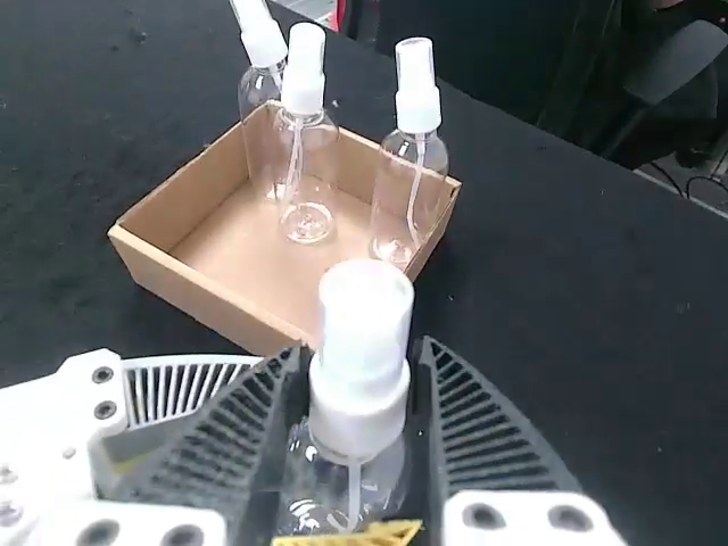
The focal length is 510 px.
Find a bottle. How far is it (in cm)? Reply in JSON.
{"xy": [407, 201], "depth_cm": 28.8}
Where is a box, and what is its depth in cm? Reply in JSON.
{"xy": [200, 243], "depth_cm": 33.4}
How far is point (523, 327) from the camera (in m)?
0.321
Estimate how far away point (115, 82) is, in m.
0.418
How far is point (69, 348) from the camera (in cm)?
28.7
